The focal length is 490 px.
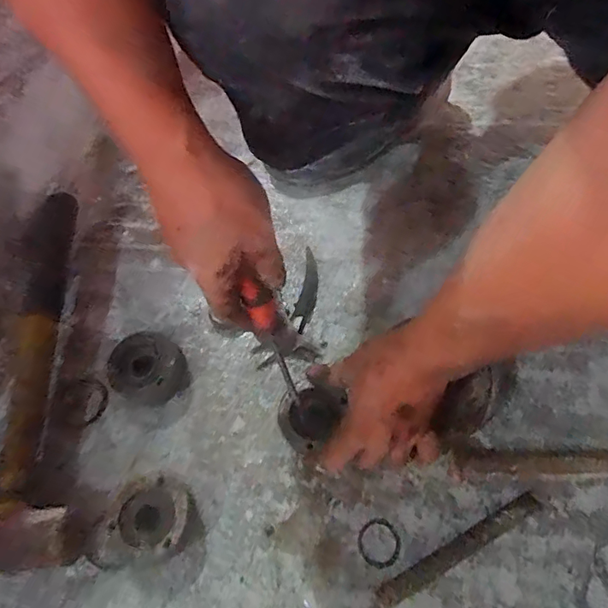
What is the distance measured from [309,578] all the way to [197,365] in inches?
8.60

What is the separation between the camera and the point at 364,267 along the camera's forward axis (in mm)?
536

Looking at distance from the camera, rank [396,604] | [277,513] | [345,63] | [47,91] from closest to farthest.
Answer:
[345,63]
[396,604]
[277,513]
[47,91]

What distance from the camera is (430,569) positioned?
399mm

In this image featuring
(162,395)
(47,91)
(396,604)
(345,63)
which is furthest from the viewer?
(47,91)

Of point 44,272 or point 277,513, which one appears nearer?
point 277,513

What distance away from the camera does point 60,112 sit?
570 mm

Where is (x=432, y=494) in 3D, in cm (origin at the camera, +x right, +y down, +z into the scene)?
(11.2, 16.5, 42.5)

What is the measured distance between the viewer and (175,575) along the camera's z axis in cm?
41.6

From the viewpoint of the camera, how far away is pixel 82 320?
1.763 feet

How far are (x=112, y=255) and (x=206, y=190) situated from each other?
0.327 metres

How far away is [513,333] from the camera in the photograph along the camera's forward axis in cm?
26.8

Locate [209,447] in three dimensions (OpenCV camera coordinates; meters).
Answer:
(-0.087, 0.132, 0.463)

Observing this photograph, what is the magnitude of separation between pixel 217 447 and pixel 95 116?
0.424m

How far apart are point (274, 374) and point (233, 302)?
0.159 meters

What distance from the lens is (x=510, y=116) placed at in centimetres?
61.4

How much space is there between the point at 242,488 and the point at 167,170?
28.9 centimetres

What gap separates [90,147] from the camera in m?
0.594

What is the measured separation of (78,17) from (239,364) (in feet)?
1.089

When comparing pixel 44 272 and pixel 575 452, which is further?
pixel 44 272

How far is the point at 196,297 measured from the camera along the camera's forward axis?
536mm

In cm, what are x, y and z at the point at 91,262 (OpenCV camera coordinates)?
(-23.8, -4.7, 56.3)

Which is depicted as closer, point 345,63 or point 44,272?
point 345,63
